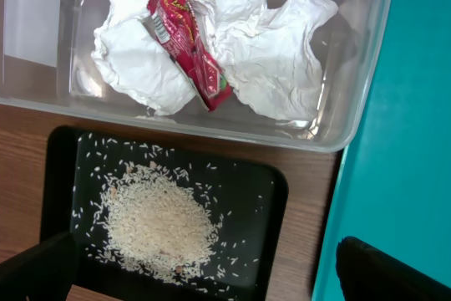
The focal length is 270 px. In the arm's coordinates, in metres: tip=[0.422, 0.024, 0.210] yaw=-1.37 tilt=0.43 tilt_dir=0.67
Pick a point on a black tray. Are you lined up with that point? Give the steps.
Black tray: pixel (247, 180)
Going straight down, the gripper lands at: (245, 167)
Error right in the image: about 0.003 m
Error up in the image: about -0.015 m
Image right, in the arm's axes = (cos(yaw), sin(yaw)) = (cos(-1.37), sin(-1.37)) = (0.199, -0.980)
Image up, in the arm's axes = (-sin(yaw), cos(yaw)) = (0.980, 0.199)
Move = error right * image right + error up * image up = 0.003 * (0.199, -0.980) + (-0.015) * (0.980, 0.199) = (-0.014, -0.006) m
Target = tip + move = (0.422, 0.024) + (-0.014, -0.006) = (0.408, 0.018) m
Length of the move = sqrt((-0.014)^2 + (-0.006)^2) = 0.015 m
Lined up (within 0.02 m)? 0.015 < 0.02, so yes
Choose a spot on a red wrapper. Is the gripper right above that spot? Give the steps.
Red wrapper: pixel (173, 17)
Going straight down, the gripper lands at: (245, 167)
Error right in the image: about -0.072 m
Error up in the image: about 0.150 m
Image right, in the arm's axes = (cos(yaw), sin(yaw)) = (cos(-1.37), sin(-1.37)) = (0.199, -0.980)
Image up, in the arm's axes = (-sin(yaw), cos(yaw)) = (0.980, 0.199)
Move = error right * image right + error up * image up = -0.072 * (0.199, -0.980) + 0.150 * (0.980, 0.199) = (0.133, 0.100) m
Target = tip + move = (0.422, 0.024) + (0.133, 0.100) = (0.555, 0.124) m
Length of the move = sqrt(0.133^2 + 0.100^2) = 0.166 m
Lined up (within 0.02 m)? 0.166 >= 0.02, so no
